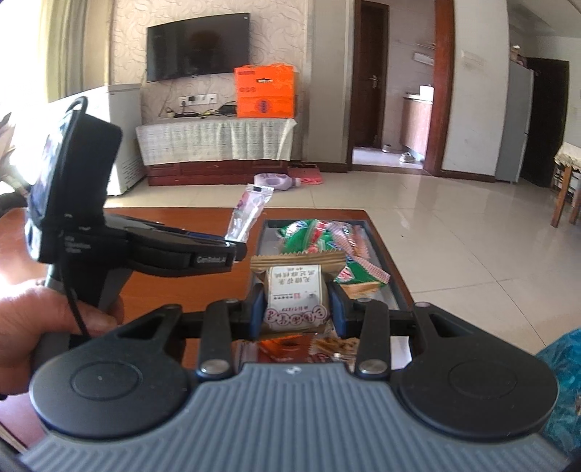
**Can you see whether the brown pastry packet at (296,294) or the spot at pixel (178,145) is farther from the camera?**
spot at pixel (178,145)

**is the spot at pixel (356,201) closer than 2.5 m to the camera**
yes

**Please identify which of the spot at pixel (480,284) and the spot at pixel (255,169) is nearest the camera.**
spot at pixel (480,284)

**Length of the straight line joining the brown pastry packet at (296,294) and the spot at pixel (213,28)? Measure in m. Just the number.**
2.40

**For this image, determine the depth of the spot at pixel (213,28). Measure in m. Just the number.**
1.71

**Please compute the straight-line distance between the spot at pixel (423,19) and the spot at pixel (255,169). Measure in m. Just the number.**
3.31

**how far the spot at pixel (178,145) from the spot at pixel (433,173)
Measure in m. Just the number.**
2.42

